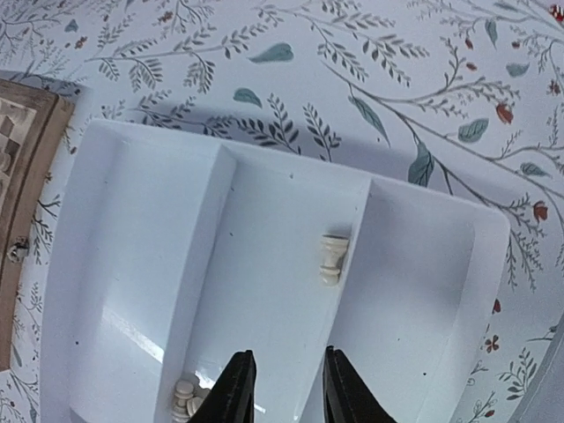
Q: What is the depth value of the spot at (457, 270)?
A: 15.7 cm
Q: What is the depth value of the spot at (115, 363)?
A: 17.7 cm
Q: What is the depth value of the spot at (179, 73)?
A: 20.3 cm
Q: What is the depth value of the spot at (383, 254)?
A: 16.5 cm
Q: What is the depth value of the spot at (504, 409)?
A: 13.9 cm
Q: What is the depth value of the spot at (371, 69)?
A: 18.4 cm
